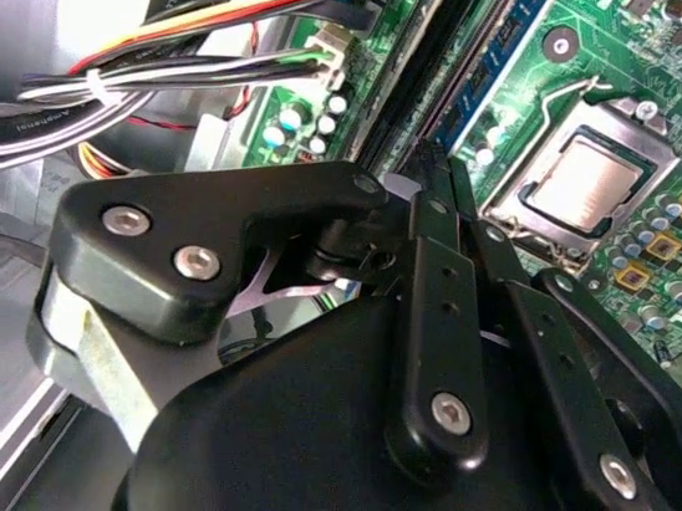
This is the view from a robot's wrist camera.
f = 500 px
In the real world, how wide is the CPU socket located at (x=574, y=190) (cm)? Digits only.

5.7

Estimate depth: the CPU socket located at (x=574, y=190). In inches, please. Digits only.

7.3

